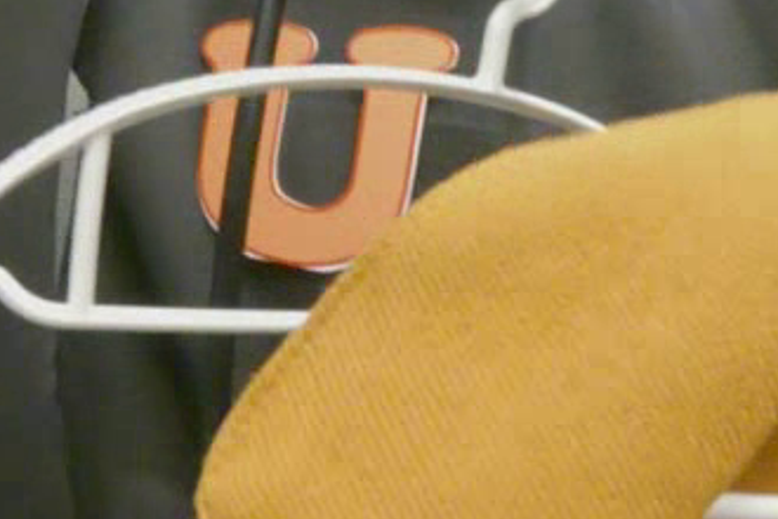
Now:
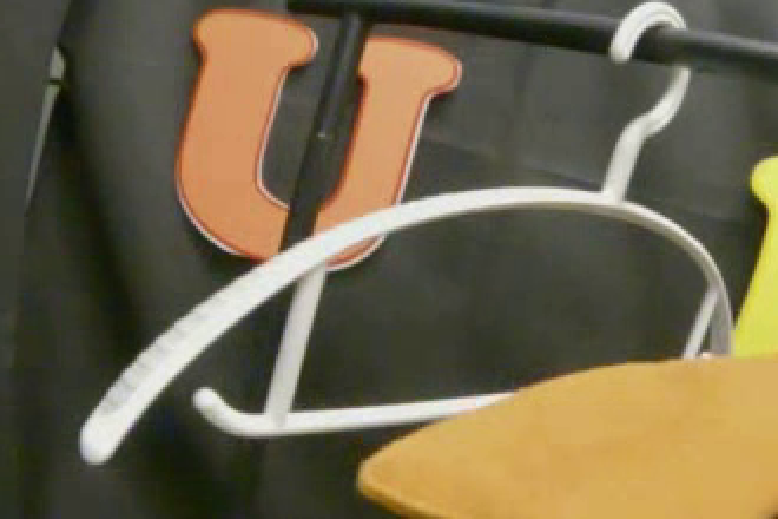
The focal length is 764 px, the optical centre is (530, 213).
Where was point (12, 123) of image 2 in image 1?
hidden
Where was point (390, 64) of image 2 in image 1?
[383, 52]
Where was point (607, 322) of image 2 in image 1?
hidden
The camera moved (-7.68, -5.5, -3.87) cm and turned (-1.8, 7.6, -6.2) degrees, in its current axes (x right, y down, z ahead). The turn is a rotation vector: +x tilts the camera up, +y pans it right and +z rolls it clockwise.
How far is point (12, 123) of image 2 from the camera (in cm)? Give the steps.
Match in image 1: hidden, so can't triangulate
Estimated depth: about 71.3 cm
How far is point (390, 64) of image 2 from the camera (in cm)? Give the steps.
Match in image 1: (383, 52)
Lens distortion: too large to triangulate
Estimated depth: about 76.6 cm
